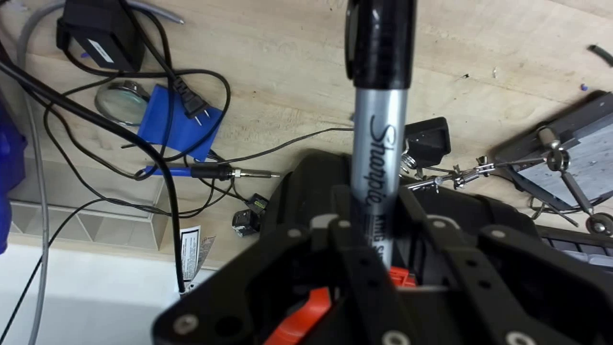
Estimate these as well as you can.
> Answer this for the image: pixel (287,113) closer to the camera than pixel (600,255)?
Yes.
> Which would the camera see as farther away: pixel (342,47) or pixel (396,27)?
Pixel (342,47).
> Next, the distance between pixel (103,83) and pixel (396,27). [metres]
0.387 m.
> Where along the depth axis is pixel (235,80), counting from the camera (metres)?
0.385 m.
> Distance between pixel (287,113) and pixel (235,80) please
[metres]
0.073 m.
> distance camera pixel (293,96)
[metres]
0.402 m.
> How far from the camera would you say pixel (103,83) is (metres)?
0.403 m.
